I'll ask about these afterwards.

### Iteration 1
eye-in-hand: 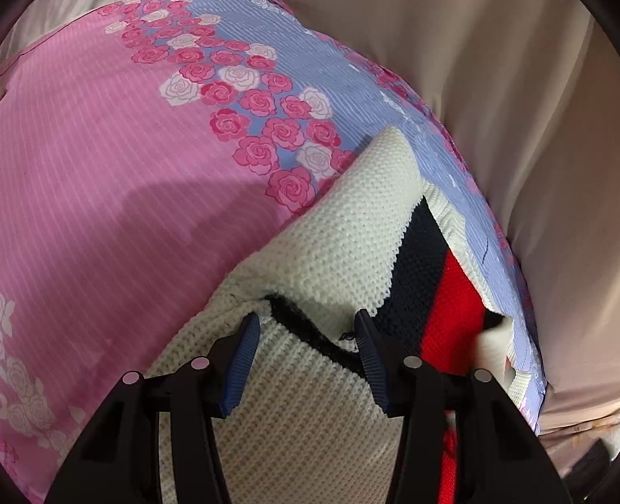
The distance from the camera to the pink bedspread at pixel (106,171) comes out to 11.0 centimetres.

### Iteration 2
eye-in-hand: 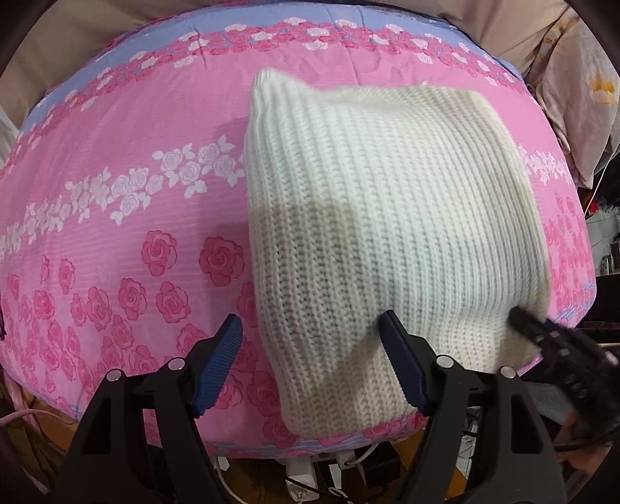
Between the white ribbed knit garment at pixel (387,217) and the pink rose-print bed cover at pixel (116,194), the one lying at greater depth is the pink rose-print bed cover.
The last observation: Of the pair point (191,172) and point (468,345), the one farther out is point (191,172).
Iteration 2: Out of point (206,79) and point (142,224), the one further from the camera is point (206,79).
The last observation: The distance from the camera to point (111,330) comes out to 15.1 centimetres.
